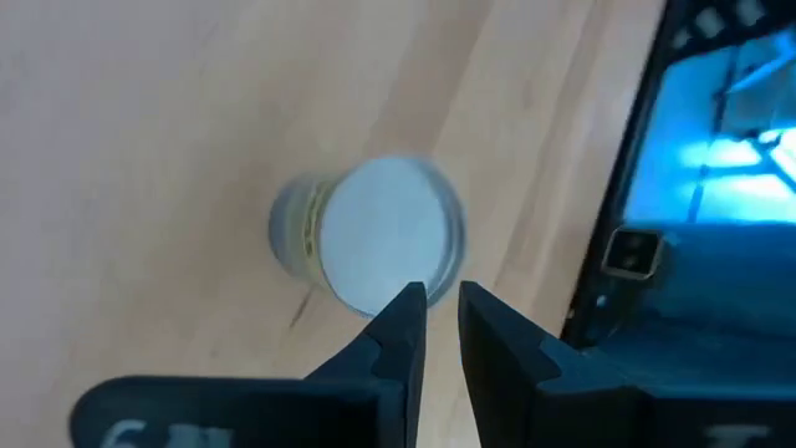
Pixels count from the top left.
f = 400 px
horizontal and vertical TCP correction for the can near (366, 224): left: 0.024 m; up: 0.002 m
camera depth of the can near (366, 224): 0.159 m
